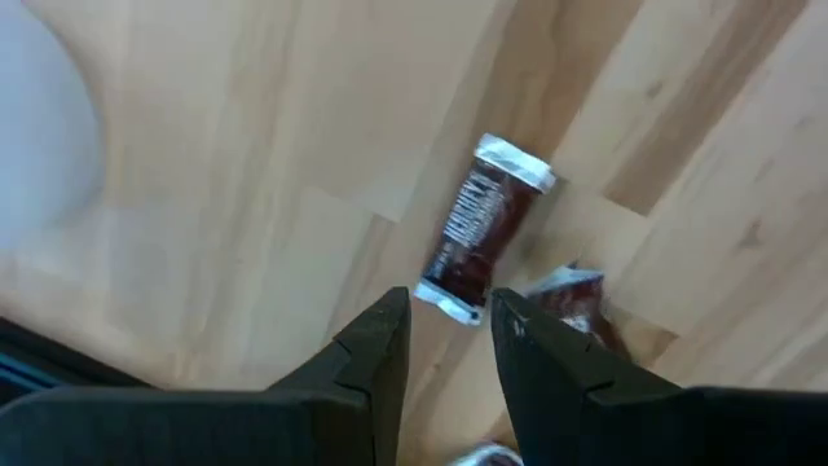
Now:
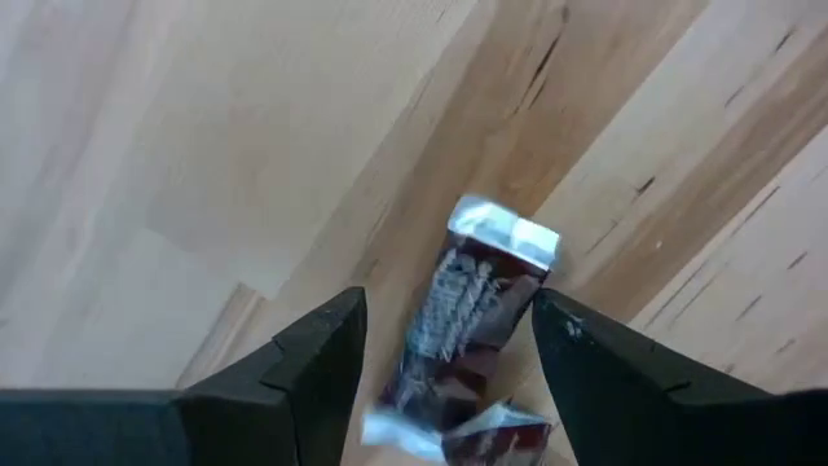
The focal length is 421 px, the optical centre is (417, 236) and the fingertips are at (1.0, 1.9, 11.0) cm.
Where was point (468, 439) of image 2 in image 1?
[543, 294]
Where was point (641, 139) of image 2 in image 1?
[644, 56]
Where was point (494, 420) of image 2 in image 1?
[561, 278]
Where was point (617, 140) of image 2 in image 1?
[626, 60]
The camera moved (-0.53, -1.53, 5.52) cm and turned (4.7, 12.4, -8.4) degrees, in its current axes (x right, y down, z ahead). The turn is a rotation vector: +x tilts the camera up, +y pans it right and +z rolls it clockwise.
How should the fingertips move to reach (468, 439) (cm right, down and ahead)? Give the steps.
In image 1: (543, 294)
Lens distortion: small
Corrected for the turn = (543, 294) rotated by (-4.7, -12.4, 8.4) degrees = (438, 338)
Parallax in y = 338 − 439 = -101 px
Pixels from centre = 338 − 236 = 102 px
Depth = (focal length × move down − pixels from centre × move ahead) / parallax = (421 × (-1.53) − 102 × 5.52) / (-101) = (-644.13 − 563.04) / (-101) = -1207.17 / (-101) = 12.0 cm
Right of the camera = (x − centre x) × depth / focal length = (468 − 417) × 12.0 / 421 = 1.5 cm
Down from the camera = (y − centre y) × depth / focal length = (439 − 236) × 12.0 / 421 = 5.8 cm
Offset = (right, down, depth) − fingertips = (1.5, 5.8, 12.0) − (1.0, 1.9, 11.0) = (0.5, 3.9, 1.0) cm
Between the fingers? no
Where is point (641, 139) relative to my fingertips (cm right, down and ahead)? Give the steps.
In image 1: (644, 56)
Lens distortion: small
Corrected for the turn = (644, 56) rotated by (-4.7, -12.4, 8.4) degrees = (551, 134)
Parallax in x = 551 − 641 = -90 px
Pixels from centre = 551 − 417 = 134 px
Depth = (focal length × move right − pixels from centre × move ahead) / parallax = (421 × (-0.53) − 134 × 5.52) / (-90) = (-223.13 − 739.68) / (-90) = -962.81 / (-90) = 10.7 cm
Right of the camera = (x − centre x) × depth / focal length = (641 − 417) × 10.7 / 421 = 5.7 cm
Down from the camera = (y − centre y) × depth / focal length = (139 − 236) × 10.7 / 421 = -2.5 cm
Offset = (right, down, depth) − fingertips = (5.7, -2.5, 10.7) − (1.0, 1.9, 11.0) = (4.7, -4.4, -0.3) cm
Between the fingers? no
